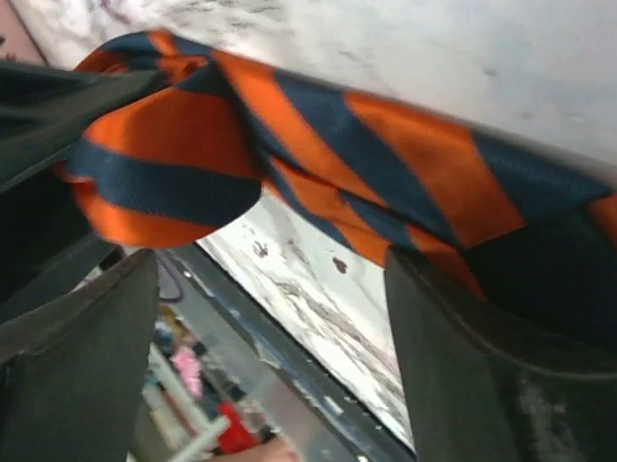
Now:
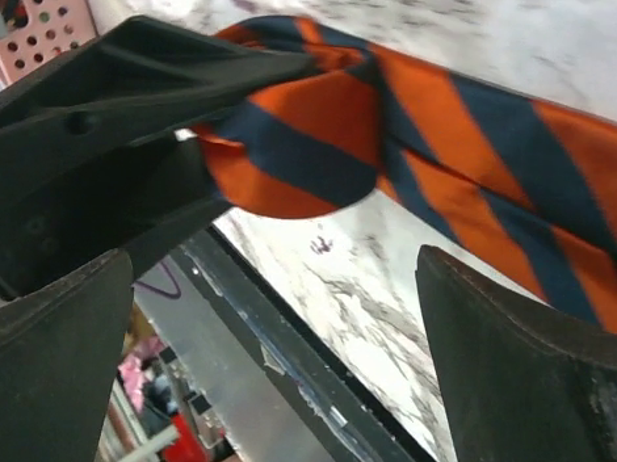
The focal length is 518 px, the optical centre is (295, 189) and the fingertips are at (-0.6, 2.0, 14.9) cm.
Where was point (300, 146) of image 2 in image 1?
[150, 173]
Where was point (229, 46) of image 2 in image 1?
[79, 77]
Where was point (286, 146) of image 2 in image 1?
[136, 175]
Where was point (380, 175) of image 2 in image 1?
[265, 184]
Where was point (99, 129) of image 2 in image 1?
out of view
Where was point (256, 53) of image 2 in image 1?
[106, 79]
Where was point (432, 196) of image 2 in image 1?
[309, 202]
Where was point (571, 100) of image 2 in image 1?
[385, 93]
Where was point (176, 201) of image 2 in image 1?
[62, 243]
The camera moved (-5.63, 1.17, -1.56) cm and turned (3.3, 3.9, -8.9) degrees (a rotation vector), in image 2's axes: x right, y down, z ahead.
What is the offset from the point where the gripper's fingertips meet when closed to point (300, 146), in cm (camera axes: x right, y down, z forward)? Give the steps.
Same point in image 1: (150, 173)
Lens distortion: small
Without the rotation = (150, 173) rotated by (-3.3, -3.9, 8.9) degrees = (114, 177)
Disparity in x = 114 - 300 = -186 px
Pixels from centre = 114 - 295 = -181 px
Depth = (focal length * move right - pixels from centre * move ahead) / disparity = (518 * (-5.63) - (-181) * (-1.56)) / (-186) = (-2916.34 - 282.36) / (-186) = -3198.7 / (-186) = 17.2 cm
Right of the camera = (x - centre x) * depth / focal length = (300 - 295) * 17.2 / 518 = 0.2 cm
Down from the camera = (y - centre y) * depth / focal length = (146 - 189) * 17.2 / 518 = -1.4 cm
Offset = (right, down, depth) - fingertips = (0.2, -1.4, 17.2) - (-0.6, 2.0, 14.9) = (0.8, -3.4, 2.3) cm
Would the fingertips close on that exact spot? no
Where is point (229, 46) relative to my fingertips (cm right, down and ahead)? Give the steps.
Same point in image 1: (79, 77)
Lens distortion: small
Without the rotation = (79, 77) rotated by (-3.3, -3.9, 8.9) degrees = (58, 70)
Disparity in x = 58 - 229 = -171 px
Pixels from centre = 58 - 295 = -237 px
Depth = (focal length * move right - pixels from centre * move ahead) / disparity = (518 * (-5.63) - (-237) * (-1.56)) / (-171) = (-2916.34 - 369.72) / (-171) = -3286.06 / (-171) = 19.2 cm
Right of the camera = (x - centre x) * depth / focal length = (229 - 295) * 19.2 / 518 = -2.4 cm
Down from the camera = (y - centre y) * depth / focal length = (46 - 189) * 19.2 / 518 = -5.3 cm
Offset = (right, down, depth) - fingertips = (-2.4, -5.3, 19.2) - (-0.6, 2.0, 14.9) = (-1.8, -7.3, 4.3) cm
Would the fingertips close on that exact spot? no
